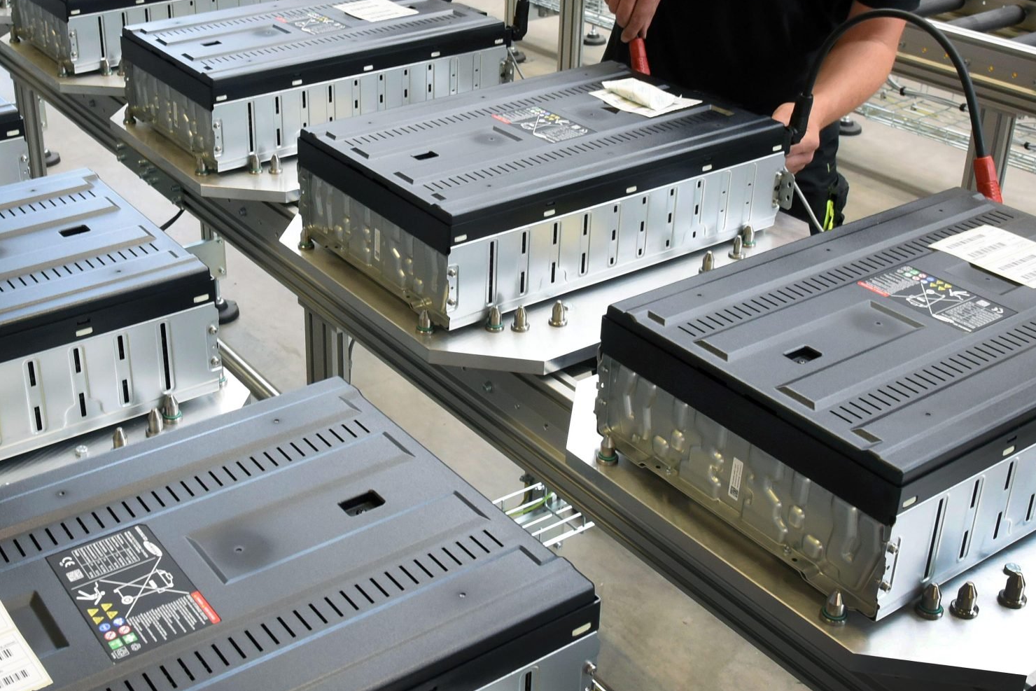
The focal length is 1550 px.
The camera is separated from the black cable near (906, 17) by 1.8 meters.
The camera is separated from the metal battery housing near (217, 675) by 1.1 meters.
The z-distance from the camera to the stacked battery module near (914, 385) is 1.3 meters.
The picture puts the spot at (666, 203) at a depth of 1.8 meters.
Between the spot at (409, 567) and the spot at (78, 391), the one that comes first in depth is the spot at (409, 567).
